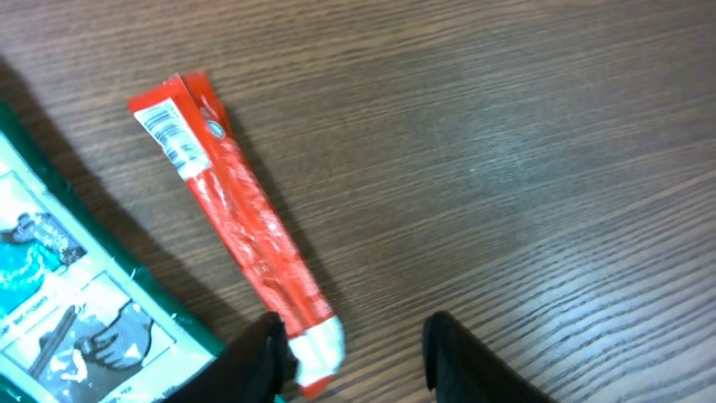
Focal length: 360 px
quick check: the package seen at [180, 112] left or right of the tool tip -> left
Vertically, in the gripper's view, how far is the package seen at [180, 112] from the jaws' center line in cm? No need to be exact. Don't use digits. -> four centimetres up
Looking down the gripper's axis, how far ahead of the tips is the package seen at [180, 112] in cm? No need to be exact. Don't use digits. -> eight centimetres
